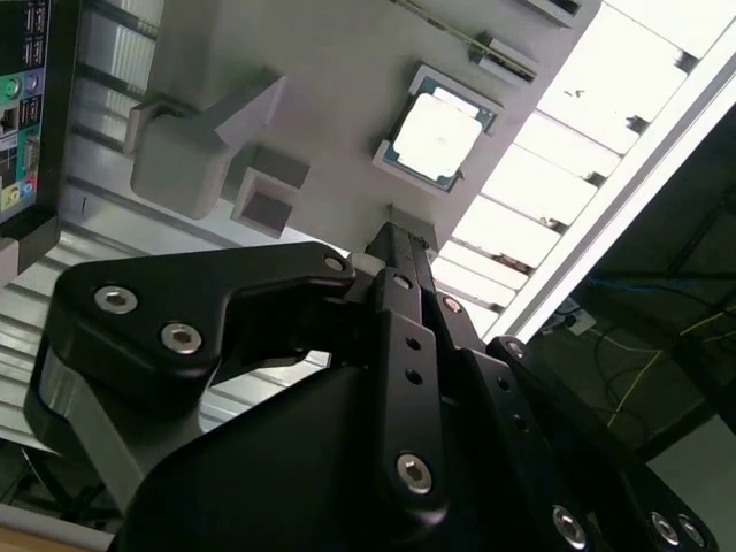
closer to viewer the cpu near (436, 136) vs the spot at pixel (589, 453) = The spot at pixel (589, 453)
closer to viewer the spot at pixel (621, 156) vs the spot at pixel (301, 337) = The spot at pixel (301, 337)
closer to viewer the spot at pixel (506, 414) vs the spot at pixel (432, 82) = The spot at pixel (506, 414)
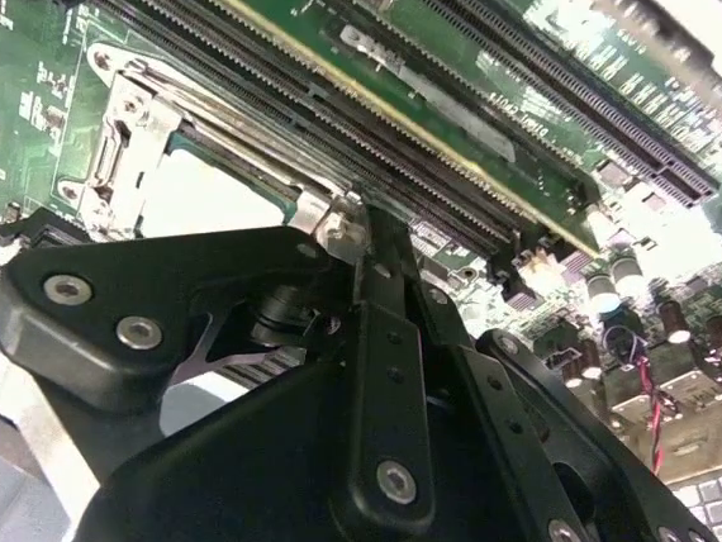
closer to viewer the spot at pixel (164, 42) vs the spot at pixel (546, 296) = The spot at pixel (164, 42)
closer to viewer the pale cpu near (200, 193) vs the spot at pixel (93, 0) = The spot at pixel (93, 0)
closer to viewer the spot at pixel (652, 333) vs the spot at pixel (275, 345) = The spot at pixel (275, 345)
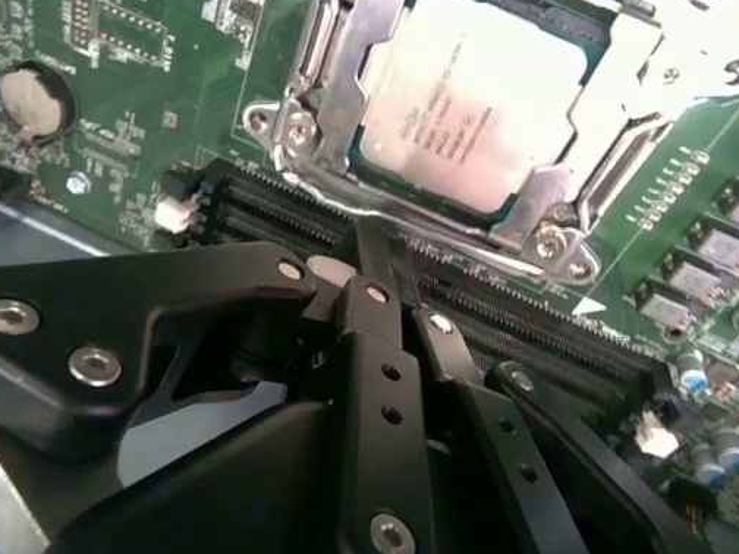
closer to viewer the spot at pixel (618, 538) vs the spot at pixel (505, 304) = The spot at pixel (618, 538)
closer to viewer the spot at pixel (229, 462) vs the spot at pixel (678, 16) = The spot at pixel (229, 462)
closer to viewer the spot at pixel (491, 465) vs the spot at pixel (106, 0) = The spot at pixel (491, 465)
